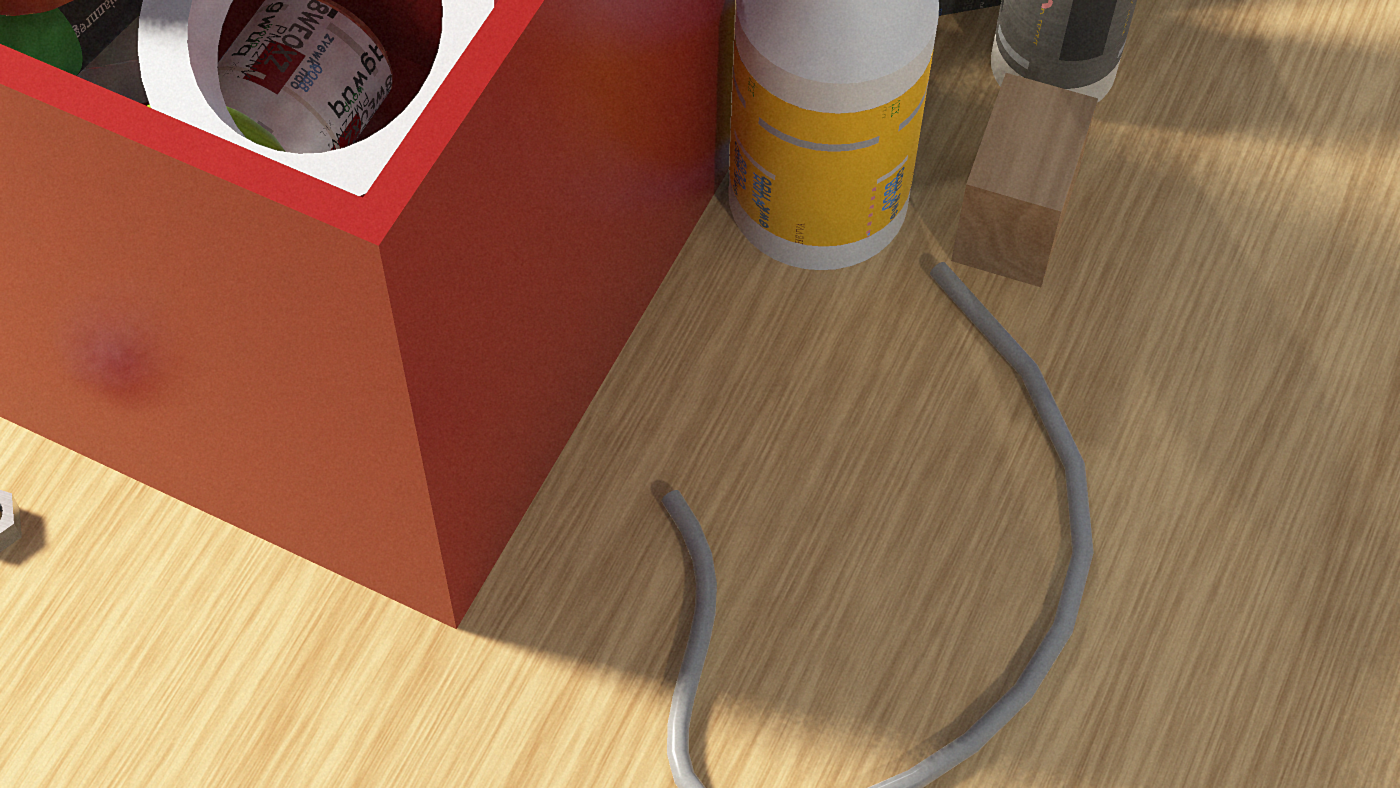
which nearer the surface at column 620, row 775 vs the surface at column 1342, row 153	the surface at column 620, row 775
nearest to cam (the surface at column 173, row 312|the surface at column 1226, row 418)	the surface at column 173, row 312
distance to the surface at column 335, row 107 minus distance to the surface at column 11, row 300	10.3cm
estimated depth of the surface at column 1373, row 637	71.6cm
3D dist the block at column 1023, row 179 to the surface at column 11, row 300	32.5cm
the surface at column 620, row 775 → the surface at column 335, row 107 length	24.7cm
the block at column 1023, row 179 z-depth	74.6cm
